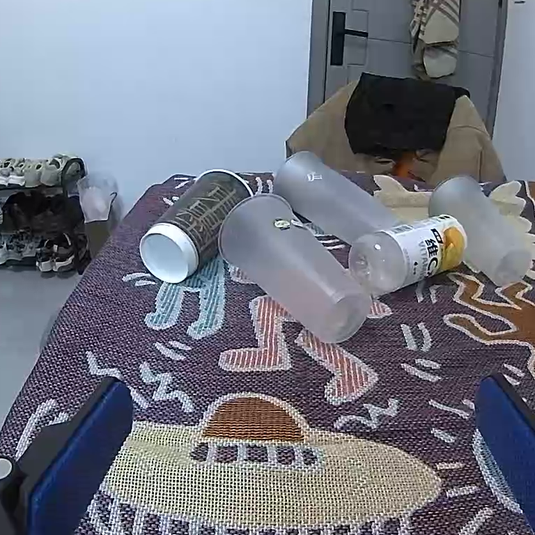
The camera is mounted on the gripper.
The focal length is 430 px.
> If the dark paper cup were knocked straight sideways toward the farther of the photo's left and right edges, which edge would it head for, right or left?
right
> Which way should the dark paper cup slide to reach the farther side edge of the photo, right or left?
right
